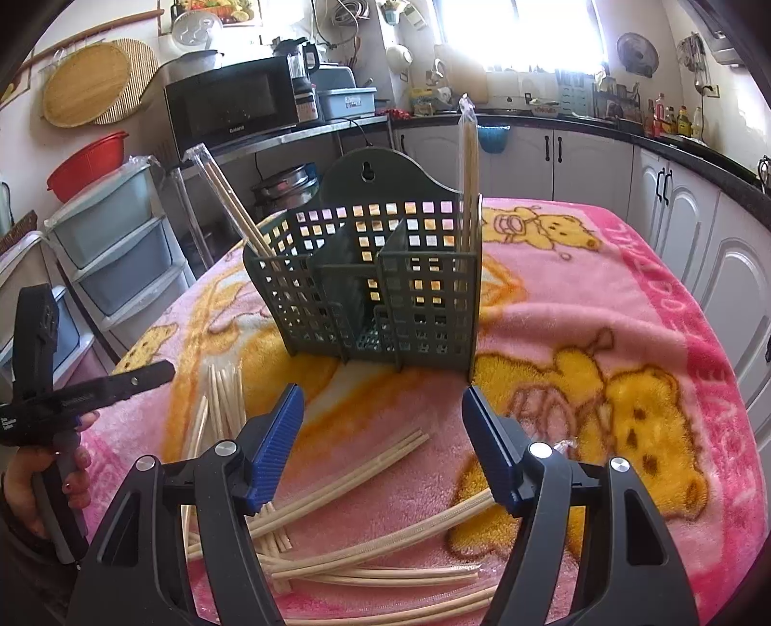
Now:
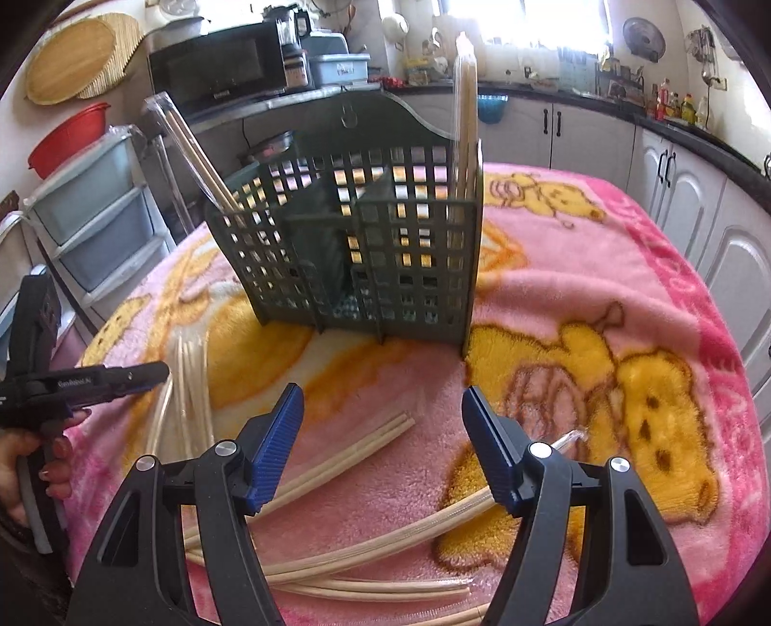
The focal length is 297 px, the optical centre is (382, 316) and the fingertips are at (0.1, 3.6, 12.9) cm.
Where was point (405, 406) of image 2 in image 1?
[421, 424]
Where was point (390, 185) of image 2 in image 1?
[404, 234]
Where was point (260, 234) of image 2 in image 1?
[293, 278]
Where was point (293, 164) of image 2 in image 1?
[318, 213]
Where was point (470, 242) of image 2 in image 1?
[473, 287]
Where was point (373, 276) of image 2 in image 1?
[392, 315]
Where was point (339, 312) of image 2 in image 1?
[361, 345]
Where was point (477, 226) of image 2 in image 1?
[477, 274]
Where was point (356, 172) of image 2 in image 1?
[375, 222]
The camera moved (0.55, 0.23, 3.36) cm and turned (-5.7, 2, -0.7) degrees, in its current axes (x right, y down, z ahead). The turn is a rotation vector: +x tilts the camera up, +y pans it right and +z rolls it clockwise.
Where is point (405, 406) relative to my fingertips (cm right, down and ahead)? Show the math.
In image 1: (421, 424)
Lens distortion: too large to triangulate
Depth by eye ~ 16.9 cm
Right of the camera ~ 1.4 cm
Down from the camera ~ 5.3 cm
Offset = (right, down, depth) - fingertips = (1.4, 5.3, 16.9) - (0.1, 3.6, 12.9) = (1.3, 1.7, 4.0) cm
Would closing now pinch that exact spot? no
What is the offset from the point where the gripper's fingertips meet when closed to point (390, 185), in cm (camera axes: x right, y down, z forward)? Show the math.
In image 1: (404, 234)
Lens distortion: too large to triangulate
Depth by eye ~ 18.4 cm
Right of the camera ~ 0.5 cm
Down from the camera ~ -8.7 cm
Offset = (right, down, depth) - fingertips = (0.5, -8.7, 18.4) - (0.1, 3.6, 12.9) = (0.4, -12.3, 5.5) cm
Would closing now pinch that exact spot? no
